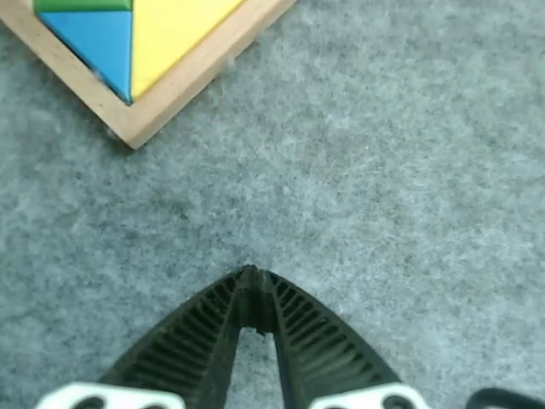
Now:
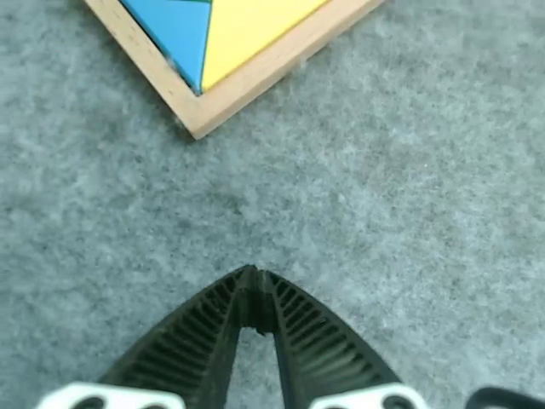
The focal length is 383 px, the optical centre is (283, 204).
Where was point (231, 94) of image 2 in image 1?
[161, 99]
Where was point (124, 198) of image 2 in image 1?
[68, 217]
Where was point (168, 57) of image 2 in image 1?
[94, 70]
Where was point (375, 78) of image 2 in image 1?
[307, 68]
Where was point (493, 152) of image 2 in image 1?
[431, 126]
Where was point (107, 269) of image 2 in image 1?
[58, 290]
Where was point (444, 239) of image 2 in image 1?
[392, 217]
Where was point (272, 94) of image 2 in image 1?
[206, 95]
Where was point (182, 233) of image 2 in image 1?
[131, 245]
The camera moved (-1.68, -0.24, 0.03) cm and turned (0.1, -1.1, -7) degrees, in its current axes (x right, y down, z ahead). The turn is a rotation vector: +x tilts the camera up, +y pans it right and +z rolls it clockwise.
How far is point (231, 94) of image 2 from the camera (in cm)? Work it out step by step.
In image 1: (161, 99)
Lens distortion: small
Without the rotation = (161, 99) rotated by (-0.1, 1.1, 7) degrees = (183, 87)
Parallax in x = 183 − 231 = -48 px
Pixels from centre = 183 − 283 = -100 px
Depth = (focal length × move right − pixels from centre × move ahead) ÷ parallax = (383 × (-1.68) − (-100) × 0.03) ÷ (-48) = (-643.44 − (-3)) ÷ (-48) = -640.44 ÷ (-48) = 13.3 cm
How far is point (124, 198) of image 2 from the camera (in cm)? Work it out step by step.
In image 1: (68, 217)
Lens distortion: small
Without the rotation = (68, 217) rotated by (-0.1, 1.1, 7) degrees = (78, 192)
Parallax in x = 78 − 124 = -46 px
Pixels from centre = 78 − 283 = -205 px
Depth = (focal length × move right − pixels from centre × move ahead) ÷ parallax = (383 × (-1.68) − (-205) × 0.03) ÷ (-46) = (-643.44 − (-6.15)) ÷ (-46) = -637.29 ÷ (-46) = 13.9 cm
